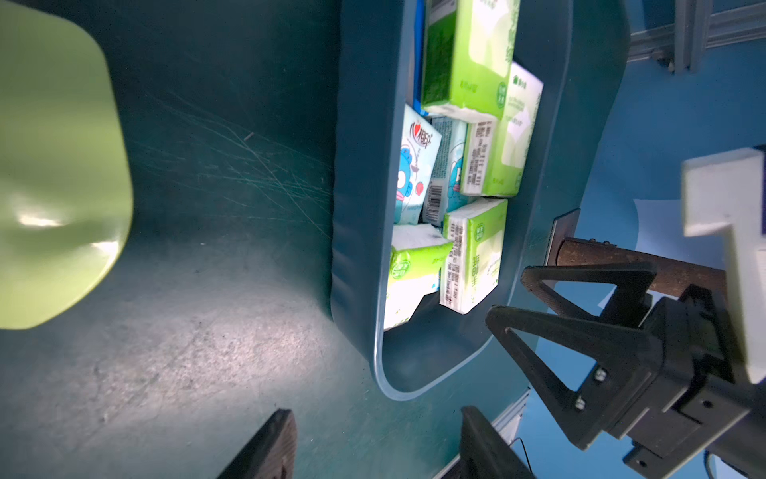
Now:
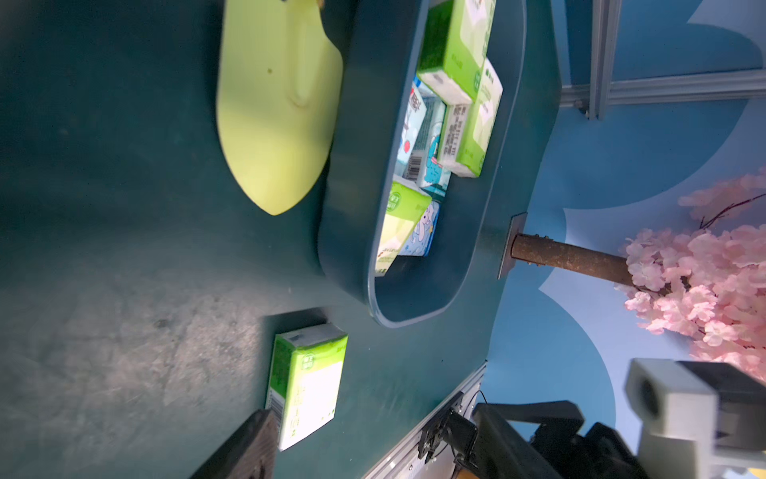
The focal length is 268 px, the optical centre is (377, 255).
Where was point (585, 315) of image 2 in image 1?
hidden
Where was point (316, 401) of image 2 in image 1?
out of view
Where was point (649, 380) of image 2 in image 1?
out of view
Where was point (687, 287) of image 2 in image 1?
out of view
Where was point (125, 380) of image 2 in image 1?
out of view
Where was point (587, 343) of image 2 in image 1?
hidden
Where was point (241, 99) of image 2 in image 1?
out of view
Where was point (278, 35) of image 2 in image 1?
out of view
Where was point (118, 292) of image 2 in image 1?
out of view
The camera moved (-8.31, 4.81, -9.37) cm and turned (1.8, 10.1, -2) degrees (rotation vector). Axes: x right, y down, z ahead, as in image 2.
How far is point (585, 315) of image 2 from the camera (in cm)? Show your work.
Same point in image 1: hidden, so can't triangulate
Estimated depth ~ 70.1 cm
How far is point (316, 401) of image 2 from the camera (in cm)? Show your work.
Same point in image 1: out of view, so can't triangulate
Estimated depth ~ 20.4 cm
